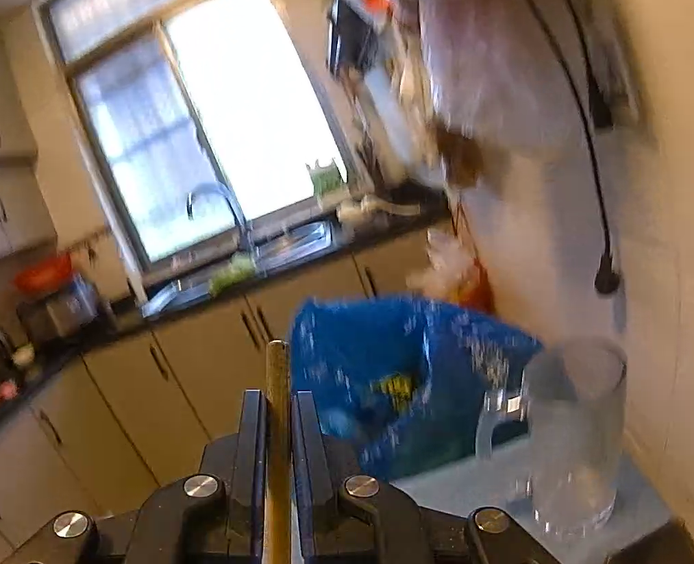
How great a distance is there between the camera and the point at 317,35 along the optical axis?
5.330 ft

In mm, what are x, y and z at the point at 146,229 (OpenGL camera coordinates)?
(-983, 269, -1901)

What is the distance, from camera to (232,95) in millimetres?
1741

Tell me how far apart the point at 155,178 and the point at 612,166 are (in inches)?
76.39

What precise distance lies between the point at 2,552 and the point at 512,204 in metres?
1.501

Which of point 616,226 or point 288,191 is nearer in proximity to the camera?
point 616,226

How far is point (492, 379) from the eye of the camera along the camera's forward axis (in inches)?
21.68

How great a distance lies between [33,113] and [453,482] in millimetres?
2293

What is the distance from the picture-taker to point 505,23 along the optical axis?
40.7 cm

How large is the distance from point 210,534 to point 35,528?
52.51 inches

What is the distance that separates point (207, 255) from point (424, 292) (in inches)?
43.73

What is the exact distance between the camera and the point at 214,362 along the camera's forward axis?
4.502 feet

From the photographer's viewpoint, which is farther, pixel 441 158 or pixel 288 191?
pixel 288 191

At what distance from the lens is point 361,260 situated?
4.261 feet

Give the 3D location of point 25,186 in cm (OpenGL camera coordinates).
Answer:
(-151.9, 48.6, -155.5)

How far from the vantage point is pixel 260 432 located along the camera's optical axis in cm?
9.6

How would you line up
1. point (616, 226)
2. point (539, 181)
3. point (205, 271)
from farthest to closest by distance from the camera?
point (205, 271), point (539, 181), point (616, 226)

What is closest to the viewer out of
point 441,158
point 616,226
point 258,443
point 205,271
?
point 258,443

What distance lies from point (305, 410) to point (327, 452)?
0.059ft

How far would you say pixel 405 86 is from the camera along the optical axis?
723mm

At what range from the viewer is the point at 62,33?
1585 millimetres

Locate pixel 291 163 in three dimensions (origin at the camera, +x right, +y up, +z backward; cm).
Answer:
(-23.9, 53.4, -183.4)
